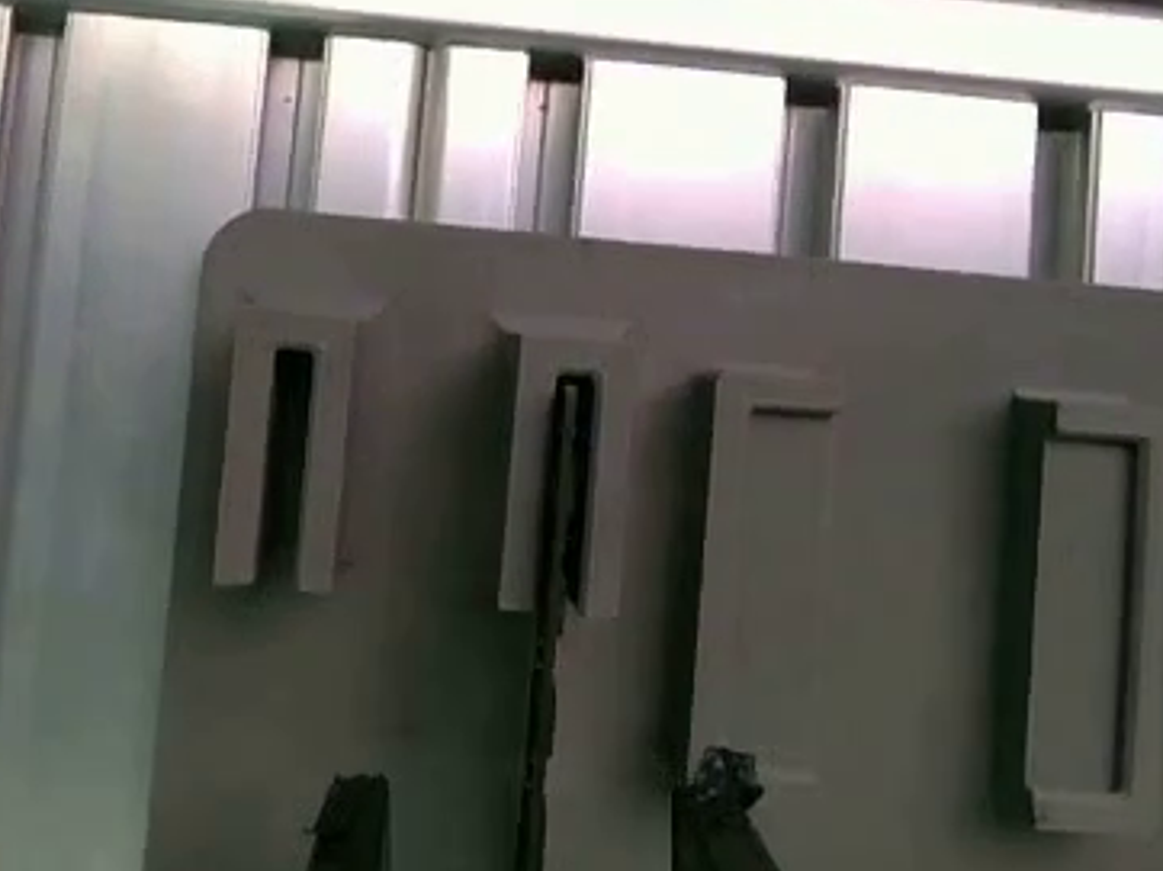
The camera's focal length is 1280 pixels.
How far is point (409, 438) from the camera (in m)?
0.184
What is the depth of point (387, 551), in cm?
18.3
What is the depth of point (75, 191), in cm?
18.9
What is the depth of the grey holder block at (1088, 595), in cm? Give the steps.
Physical span ≈ 5.9 cm
Edges: (1078, 830), (1097, 400)
Span in pixels = √((1097 − 1078)² + (830 − 400)²) = 430 px
Distance from the camera = focal length × physical span / span in pixels = 1280 × 5.9 / 430 = 17.6 cm
